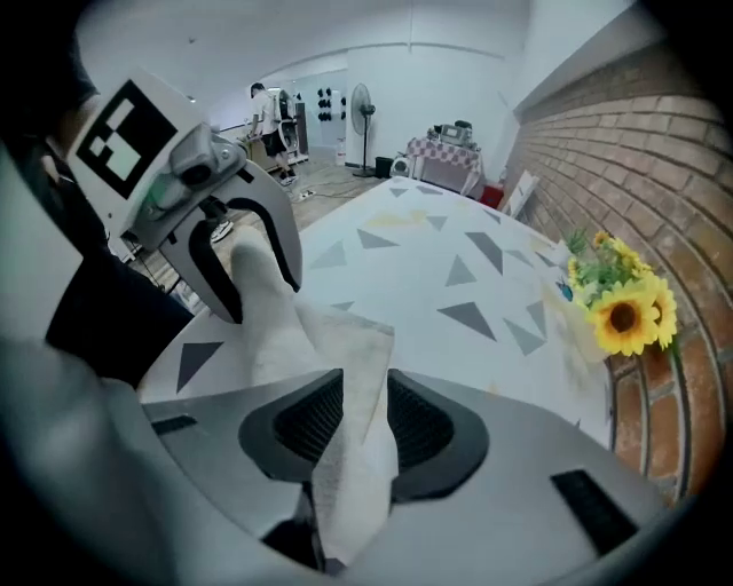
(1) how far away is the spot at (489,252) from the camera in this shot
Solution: 11.1 inches.
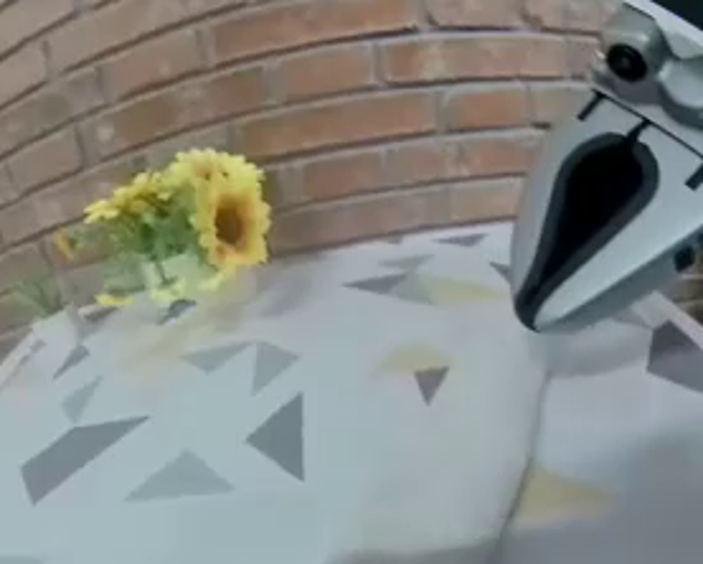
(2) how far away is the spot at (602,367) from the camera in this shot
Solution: 10.3 inches.
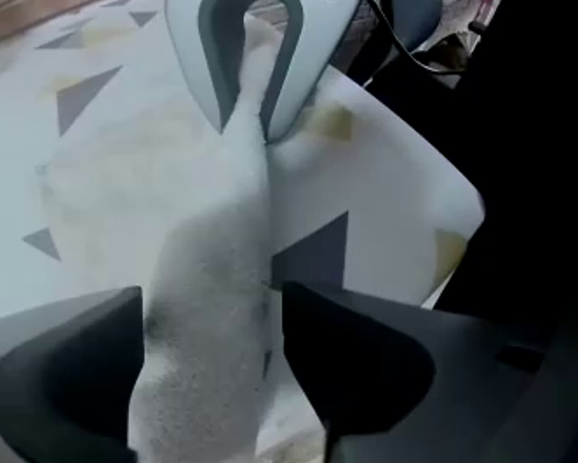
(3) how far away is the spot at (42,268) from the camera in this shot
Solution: 5.0 inches.
